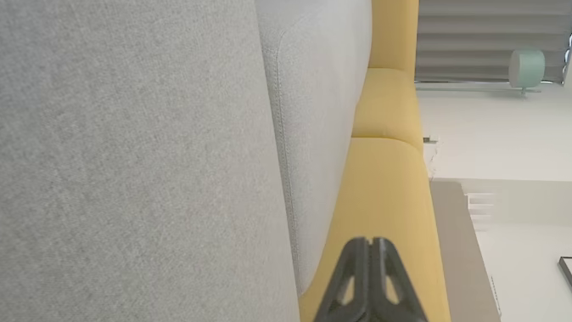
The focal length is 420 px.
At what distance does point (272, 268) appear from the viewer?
17.80 inches

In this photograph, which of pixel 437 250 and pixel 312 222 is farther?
pixel 437 250

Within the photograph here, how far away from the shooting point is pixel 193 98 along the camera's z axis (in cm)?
28.0

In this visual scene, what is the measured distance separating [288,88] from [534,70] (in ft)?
9.616

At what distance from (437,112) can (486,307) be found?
1.688m

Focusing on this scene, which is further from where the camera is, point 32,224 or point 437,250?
point 437,250

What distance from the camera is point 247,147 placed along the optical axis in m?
0.372

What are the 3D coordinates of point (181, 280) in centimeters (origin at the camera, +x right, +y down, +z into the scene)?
(-6.3, 7.3, 26.3)

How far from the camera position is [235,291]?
13.41 inches

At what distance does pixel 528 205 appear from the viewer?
1827 millimetres

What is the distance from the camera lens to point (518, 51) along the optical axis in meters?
2.897

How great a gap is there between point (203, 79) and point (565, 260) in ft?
6.384

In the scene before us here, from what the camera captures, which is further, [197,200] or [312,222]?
[312,222]

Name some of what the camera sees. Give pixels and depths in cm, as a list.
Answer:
- yellow cushion (388, 212): 117.1 cm

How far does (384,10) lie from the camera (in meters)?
2.463

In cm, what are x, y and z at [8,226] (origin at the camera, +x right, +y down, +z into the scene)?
(-9.7, 2.3, 16.2)

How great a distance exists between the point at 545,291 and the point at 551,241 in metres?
0.369

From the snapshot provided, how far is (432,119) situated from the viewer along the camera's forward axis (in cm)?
250.7
